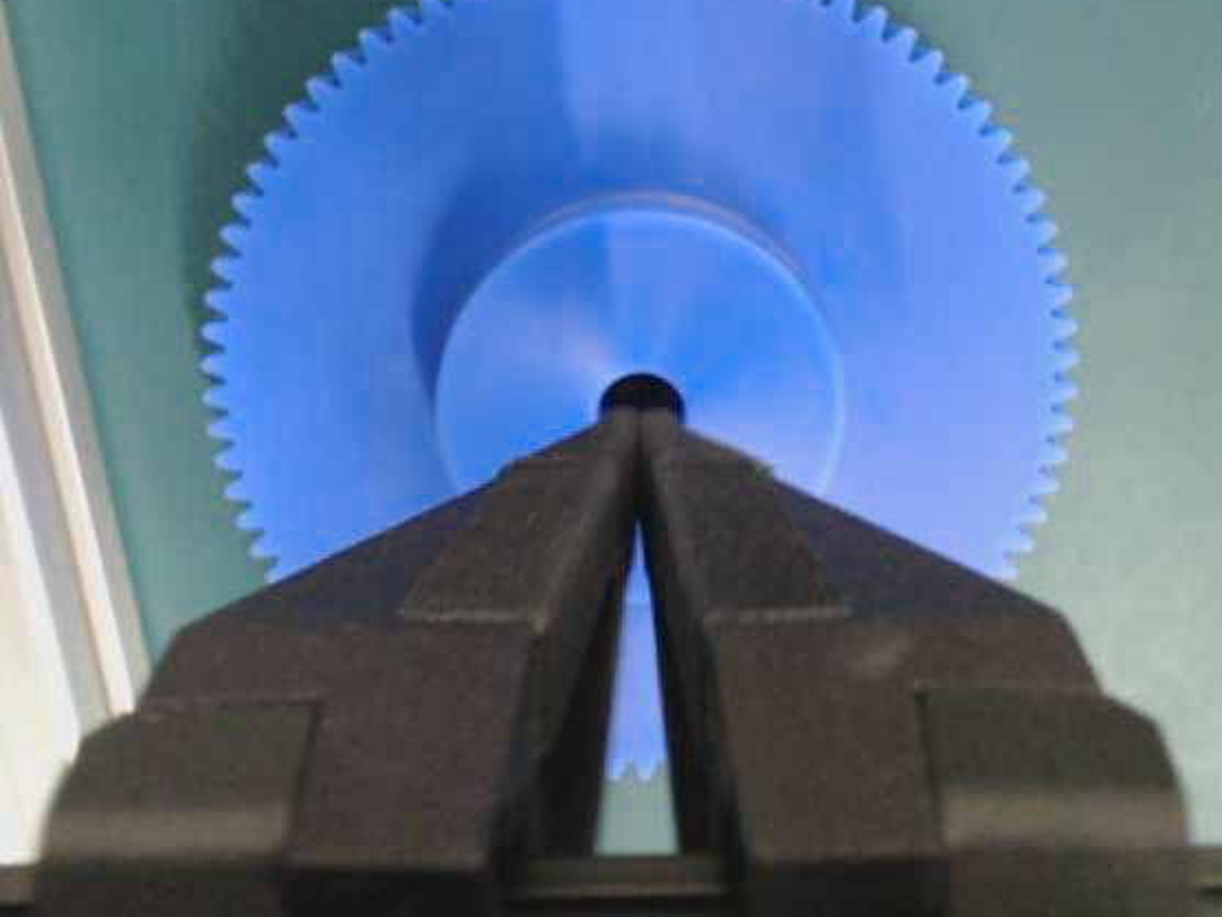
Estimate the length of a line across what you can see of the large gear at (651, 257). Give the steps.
Physical size ≈ 12.3 cm
Edge pixels: (216, 257), (1060, 257)
Size in the image = 1060 − 216 = 844 px
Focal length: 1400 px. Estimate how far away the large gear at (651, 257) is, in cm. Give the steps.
Depth = focal length × physical size ÷ size in the image = 1400 × 12.3 ÷ 844 = 20.4 cm
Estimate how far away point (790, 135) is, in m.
0.198
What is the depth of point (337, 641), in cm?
9.3
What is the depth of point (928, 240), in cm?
20.2
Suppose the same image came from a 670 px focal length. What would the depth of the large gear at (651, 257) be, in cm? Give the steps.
Depth = focal length × physical size ÷ size in the image = 670 × 12.3 ÷ 844 = 9.8 cm
